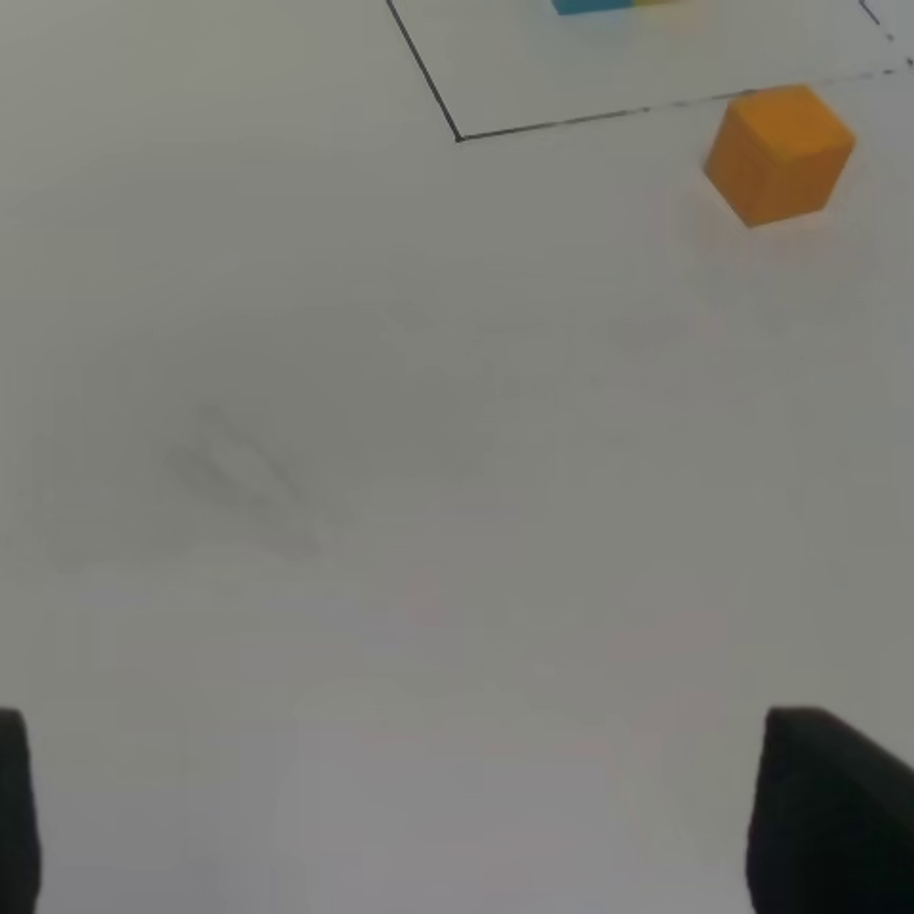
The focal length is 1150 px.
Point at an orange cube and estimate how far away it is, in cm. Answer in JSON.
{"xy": [783, 147], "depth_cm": 47.2}
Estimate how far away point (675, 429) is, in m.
0.435
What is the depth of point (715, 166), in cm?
50.9
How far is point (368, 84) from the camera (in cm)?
53.7
